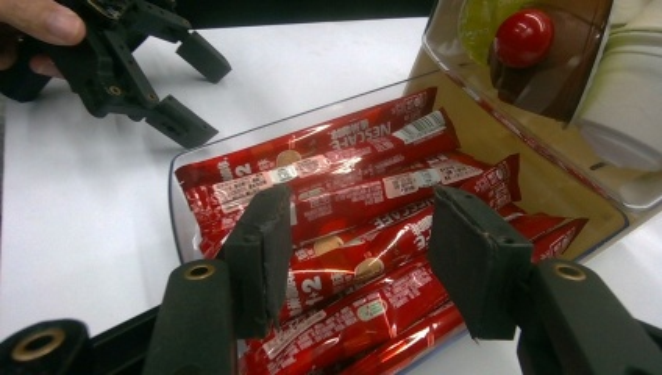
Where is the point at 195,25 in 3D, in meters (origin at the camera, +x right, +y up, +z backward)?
(-0.147, 0.179, -0.370)

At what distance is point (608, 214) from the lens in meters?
0.129

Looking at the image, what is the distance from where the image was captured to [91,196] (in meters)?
0.199

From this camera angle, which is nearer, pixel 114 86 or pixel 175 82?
pixel 114 86

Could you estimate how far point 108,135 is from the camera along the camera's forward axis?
0.763ft

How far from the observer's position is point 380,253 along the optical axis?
13.8 cm

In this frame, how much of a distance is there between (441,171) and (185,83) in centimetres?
22.8

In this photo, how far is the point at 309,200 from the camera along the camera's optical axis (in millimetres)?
151

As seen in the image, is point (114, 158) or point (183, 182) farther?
point (114, 158)

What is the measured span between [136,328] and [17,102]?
0.268 metres

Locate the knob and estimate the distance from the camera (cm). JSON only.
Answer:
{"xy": [522, 35], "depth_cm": 10.6}

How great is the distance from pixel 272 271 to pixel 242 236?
1.1cm

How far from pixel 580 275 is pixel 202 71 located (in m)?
0.293

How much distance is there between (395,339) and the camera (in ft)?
0.386

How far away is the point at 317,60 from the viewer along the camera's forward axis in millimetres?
349

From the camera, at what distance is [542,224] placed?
0.152m

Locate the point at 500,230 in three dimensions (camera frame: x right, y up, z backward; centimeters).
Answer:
(3.8, -0.9, -7.4)

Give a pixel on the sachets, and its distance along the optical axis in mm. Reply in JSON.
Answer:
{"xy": [352, 164], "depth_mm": 166}

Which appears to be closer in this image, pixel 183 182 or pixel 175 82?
pixel 183 182
